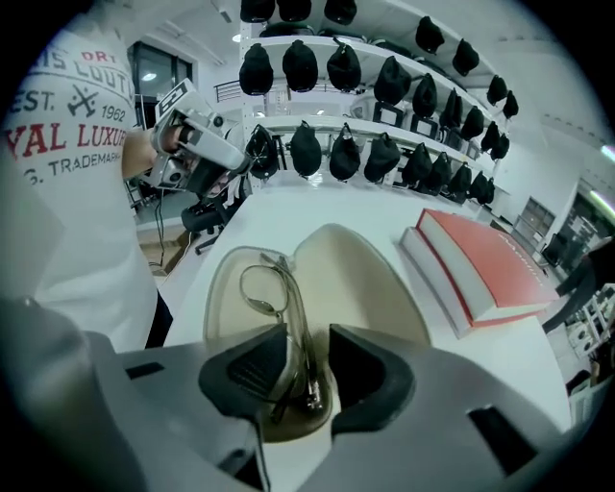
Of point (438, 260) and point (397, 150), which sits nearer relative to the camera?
point (438, 260)

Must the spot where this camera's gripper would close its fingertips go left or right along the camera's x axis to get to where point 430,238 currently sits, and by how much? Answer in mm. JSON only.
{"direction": "right", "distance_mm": 173}

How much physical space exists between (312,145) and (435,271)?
632mm

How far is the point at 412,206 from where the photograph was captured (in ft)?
1.240

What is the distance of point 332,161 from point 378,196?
14.70 inches

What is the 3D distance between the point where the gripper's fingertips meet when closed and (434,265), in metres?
0.173

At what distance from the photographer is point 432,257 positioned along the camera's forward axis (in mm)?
150

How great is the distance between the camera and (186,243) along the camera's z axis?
1296mm

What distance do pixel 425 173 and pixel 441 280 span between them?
0.836 m

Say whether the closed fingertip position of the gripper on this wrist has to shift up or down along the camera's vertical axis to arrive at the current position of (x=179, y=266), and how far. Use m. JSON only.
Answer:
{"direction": "down", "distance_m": 0.104}

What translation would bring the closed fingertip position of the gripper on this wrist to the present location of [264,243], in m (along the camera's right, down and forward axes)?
(-0.063, -0.064, 0.121)

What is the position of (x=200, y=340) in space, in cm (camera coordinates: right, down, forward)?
(-10.6, 8.8, 10.9)

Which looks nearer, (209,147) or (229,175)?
(209,147)

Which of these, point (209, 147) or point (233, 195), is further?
point (233, 195)

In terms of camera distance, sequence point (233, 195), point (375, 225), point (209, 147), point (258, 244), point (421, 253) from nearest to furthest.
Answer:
point (209, 147) < point (421, 253) < point (258, 244) < point (375, 225) < point (233, 195)

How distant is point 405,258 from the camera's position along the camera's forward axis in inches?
7.91

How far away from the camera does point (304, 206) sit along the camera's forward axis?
1.121 ft

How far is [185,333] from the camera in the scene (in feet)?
0.367

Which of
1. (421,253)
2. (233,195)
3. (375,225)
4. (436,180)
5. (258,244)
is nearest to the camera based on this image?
(421,253)

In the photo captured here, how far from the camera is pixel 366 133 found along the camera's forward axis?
0.599 meters

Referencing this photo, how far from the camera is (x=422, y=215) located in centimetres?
18.0

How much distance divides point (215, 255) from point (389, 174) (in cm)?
99.5

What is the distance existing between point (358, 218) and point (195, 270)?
4.691ft

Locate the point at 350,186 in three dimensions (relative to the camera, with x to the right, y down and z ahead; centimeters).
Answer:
(26.4, -40.1, 84.7)

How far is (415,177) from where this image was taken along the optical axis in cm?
67.3

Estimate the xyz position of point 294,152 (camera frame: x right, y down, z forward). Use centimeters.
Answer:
(-6.0, -43.5, 56.8)

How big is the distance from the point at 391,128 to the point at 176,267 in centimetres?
199.1
